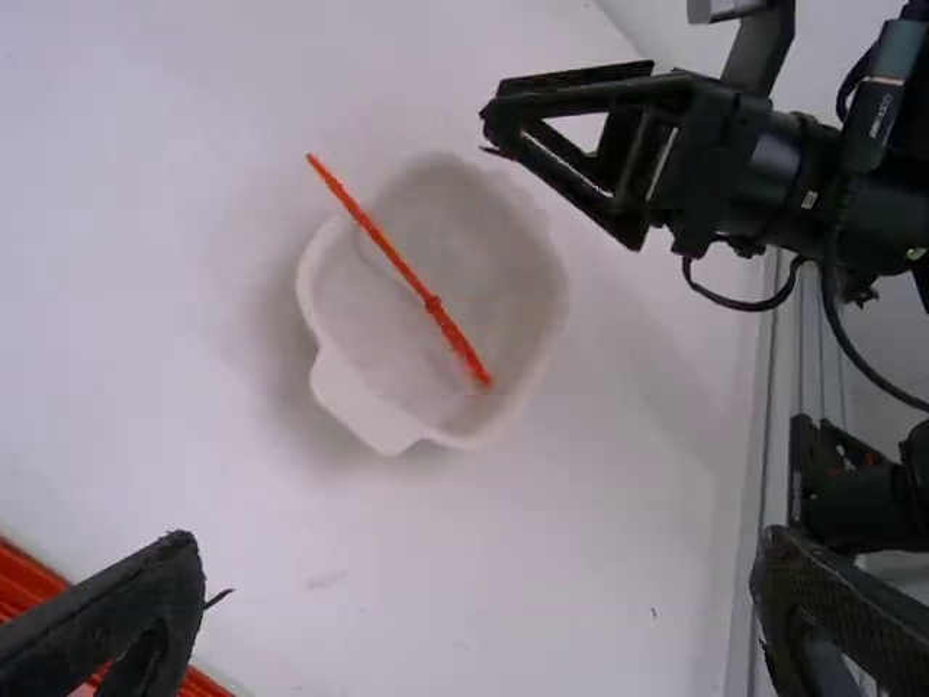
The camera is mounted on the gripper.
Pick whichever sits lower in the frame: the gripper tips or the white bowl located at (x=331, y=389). the gripper tips
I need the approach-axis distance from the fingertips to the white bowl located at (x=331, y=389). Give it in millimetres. 154 mm
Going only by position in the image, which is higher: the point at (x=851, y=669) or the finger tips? the finger tips
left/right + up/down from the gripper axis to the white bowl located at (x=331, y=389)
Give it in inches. 3 in to the left / 2 in down
